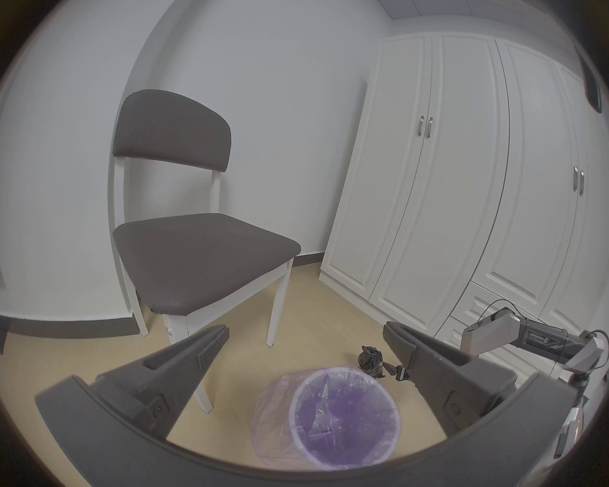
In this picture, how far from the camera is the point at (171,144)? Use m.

Close to 0.349 m.

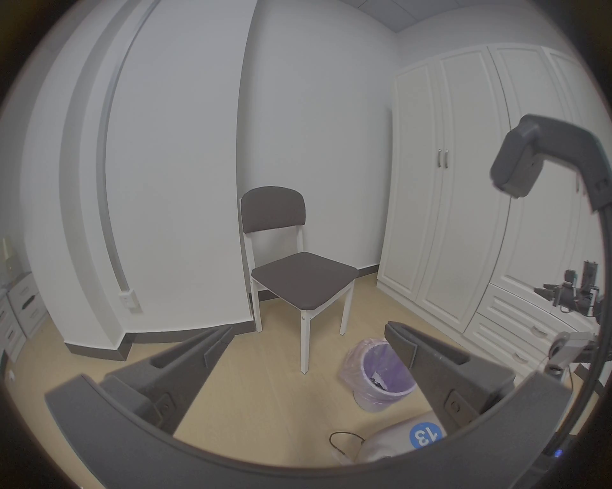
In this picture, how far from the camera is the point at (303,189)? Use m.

Close to 1.064 m.

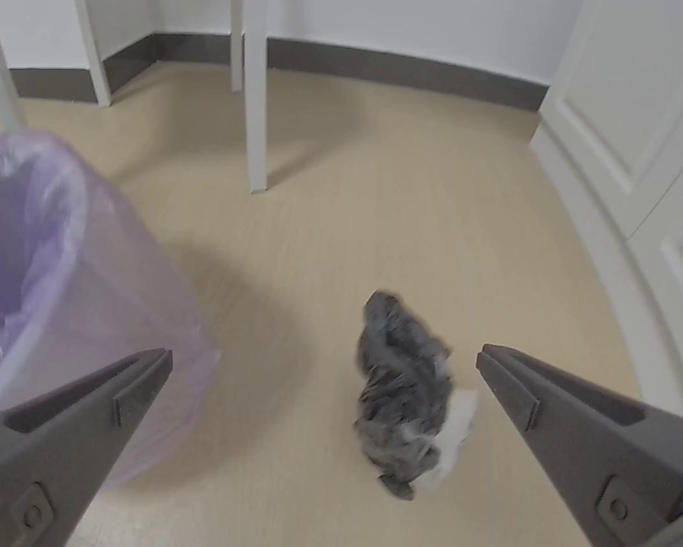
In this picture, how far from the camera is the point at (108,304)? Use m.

Close to 0.138 m.

